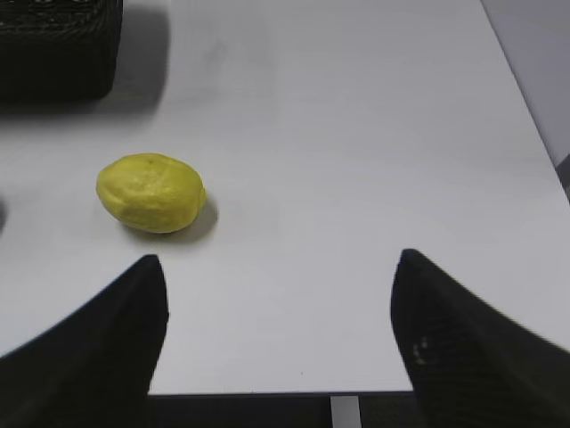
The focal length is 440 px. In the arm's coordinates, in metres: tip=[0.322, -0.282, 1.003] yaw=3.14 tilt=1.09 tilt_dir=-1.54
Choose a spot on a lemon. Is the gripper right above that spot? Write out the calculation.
Lemon: pixel (150, 193)
Going straight down, the gripper lands: below the image
Error right in the image ≈ -0.106 m
Error up in the image ≈ 0.158 m
Image right, in the arm's axes = (cos(yaw), sin(yaw)) = (cos(3.14), sin(3.14)) = (-1.000, 0.002)
Image up, in the arm's axes = (-sin(yaw), cos(yaw)) = (-0.002, -1.000)
Move = error right × image right + error up × image up = -0.106 × (-1.000, 0.002) + 0.158 × (-0.002, -1.000) = (0.106, -0.158) m
Goal = tip + move = (0.322, -0.282) + (0.106, -0.158) = (0.428, -0.440) m
Length of the move = √(0.106² + (-0.158)²) = 0.190 m
Lined up (within 0.02 m)? 0.190 ≥ 0.02, so no
